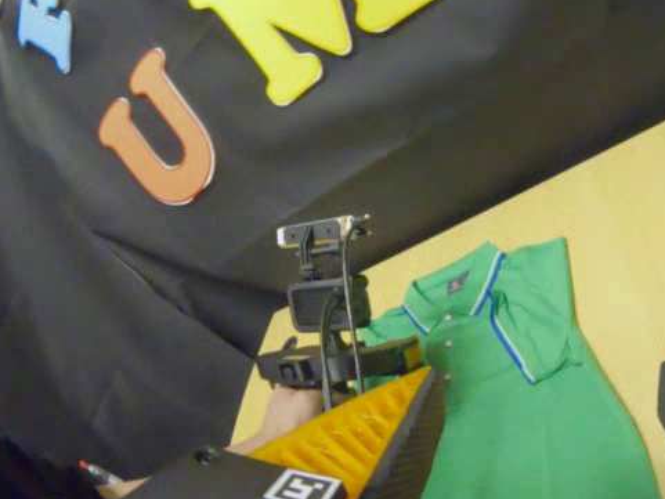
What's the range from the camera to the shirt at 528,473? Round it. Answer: Its depth is about 13 in.
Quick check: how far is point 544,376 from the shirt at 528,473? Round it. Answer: They're about 5 in apart.
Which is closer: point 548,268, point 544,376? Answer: The closer one is point 544,376.
